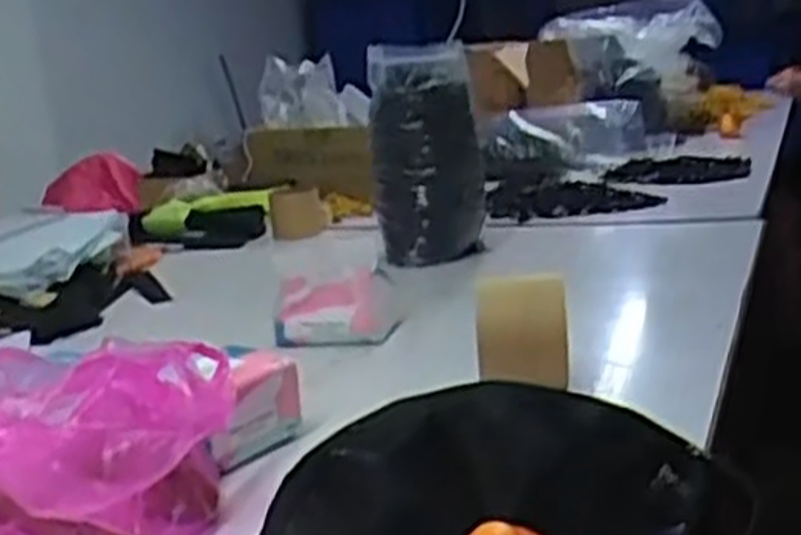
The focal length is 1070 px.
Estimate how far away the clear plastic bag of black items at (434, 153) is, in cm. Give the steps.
Opposite edges: (422, 45), (435, 265)
True size ≈ 30.9 cm
Size in pixels = √((435 - 422)² + (265 - 45)²) = 220 px
Distance = focal length · true size / size in pixels = 1070 · 30.9 / 220 = 150.3 cm
